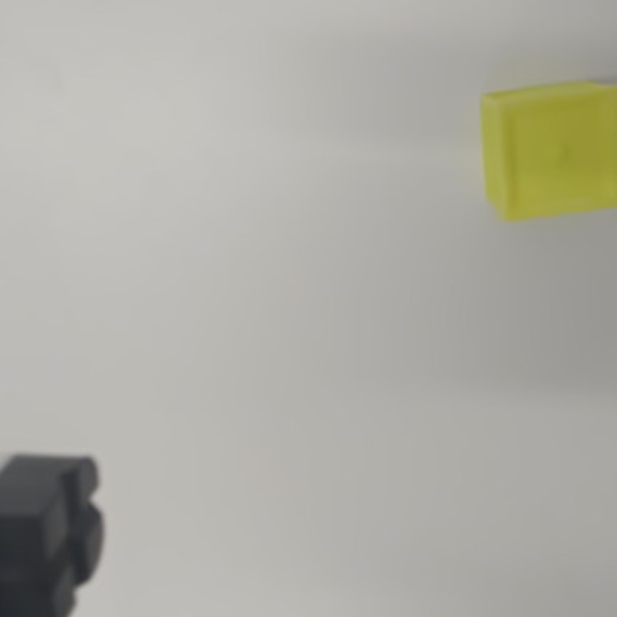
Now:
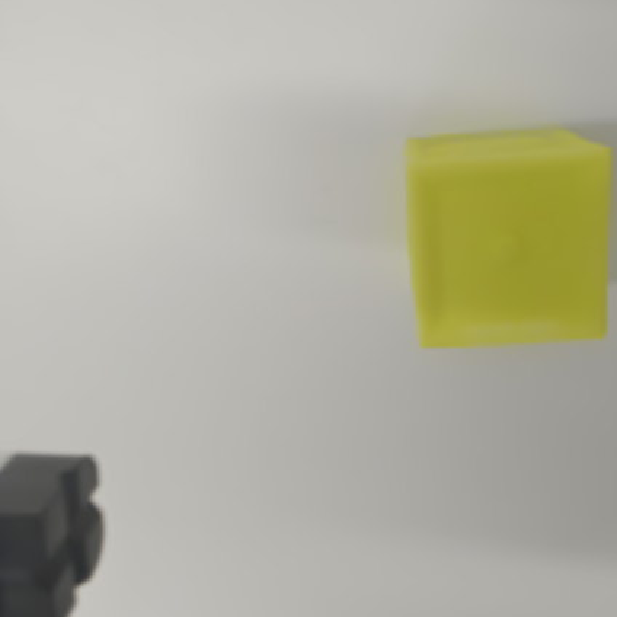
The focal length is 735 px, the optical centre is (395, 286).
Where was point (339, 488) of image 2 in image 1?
[440, 341]
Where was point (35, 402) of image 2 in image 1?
[234, 289]
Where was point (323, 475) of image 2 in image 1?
[429, 332]
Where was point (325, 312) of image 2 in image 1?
[429, 216]
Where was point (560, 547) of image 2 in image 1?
[595, 378]
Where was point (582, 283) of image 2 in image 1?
[605, 173]
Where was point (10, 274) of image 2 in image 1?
[220, 200]
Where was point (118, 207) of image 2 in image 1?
[292, 150]
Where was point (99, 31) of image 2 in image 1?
[282, 33]
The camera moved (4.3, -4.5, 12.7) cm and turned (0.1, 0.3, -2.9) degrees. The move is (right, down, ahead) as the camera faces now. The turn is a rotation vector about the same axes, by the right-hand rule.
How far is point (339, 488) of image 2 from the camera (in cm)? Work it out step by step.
In image 1: (440, 341)
Lens distortion: small
Corrected for the turn = (440, 341) rotated by (-0.1, -0.3, 2.9) degrees = (433, 344)
Disparity in y = 344 - 488 = -144 px
Pixels from centre = 344 - 286 = 58 px
Depth = (focal length * move down - pixels from centre * move ahead) / disparity = (735 * (-4.5) - 58 * 12.7) / (-144) = (-3307.5 - 736.6) / (-144) = -4044.1 / (-144) = 28.1 cm
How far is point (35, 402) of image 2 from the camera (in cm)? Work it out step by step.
In image 1: (234, 289)
Lens distortion: small
Corrected for the turn = (234, 289) rotated by (-0.1, -0.3, 2.9) degrees = (230, 282)
Disparity in x = 230 - 35 = 195 px
Pixels from centre = 230 - 395 = -165 px
Depth = (focal length * move right - pixels from centre * move ahead) / disparity = (735 * 4.3 - (-165) * 12.7) / 195 = (3160.5 - (-2095.5)) / 195 = 5256 / 195 = 27.0 cm
